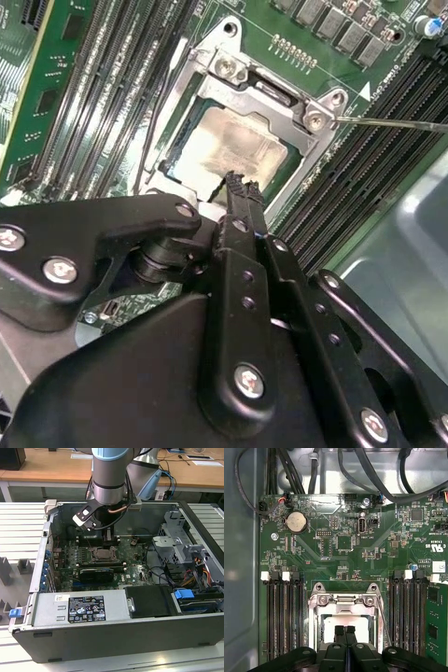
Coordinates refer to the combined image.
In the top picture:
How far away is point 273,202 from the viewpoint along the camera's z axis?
0.188 m

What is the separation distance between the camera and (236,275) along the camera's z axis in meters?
0.091

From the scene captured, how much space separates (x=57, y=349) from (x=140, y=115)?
121 millimetres

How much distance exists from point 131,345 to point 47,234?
2.9 cm

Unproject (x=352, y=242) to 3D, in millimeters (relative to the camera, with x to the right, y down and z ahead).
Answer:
(71, 10, 208)

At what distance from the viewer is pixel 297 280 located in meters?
0.107

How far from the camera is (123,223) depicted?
0.091 meters

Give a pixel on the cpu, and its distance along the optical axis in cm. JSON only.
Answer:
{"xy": [235, 150], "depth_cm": 16.8}

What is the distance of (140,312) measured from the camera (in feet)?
0.749

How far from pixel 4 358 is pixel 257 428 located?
1.72 inches

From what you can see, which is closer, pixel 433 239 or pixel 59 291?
pixel 59 291

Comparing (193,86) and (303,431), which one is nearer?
(303,431)

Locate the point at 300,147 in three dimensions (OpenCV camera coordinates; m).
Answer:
(0.035, -0.035, 0.170)

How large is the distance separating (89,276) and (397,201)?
0.173m

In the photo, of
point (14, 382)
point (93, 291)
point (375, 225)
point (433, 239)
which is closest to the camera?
point (14, 382)

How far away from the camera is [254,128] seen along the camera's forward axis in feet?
0.537

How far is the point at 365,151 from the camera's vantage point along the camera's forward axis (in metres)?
0.179

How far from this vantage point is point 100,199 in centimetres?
9.5
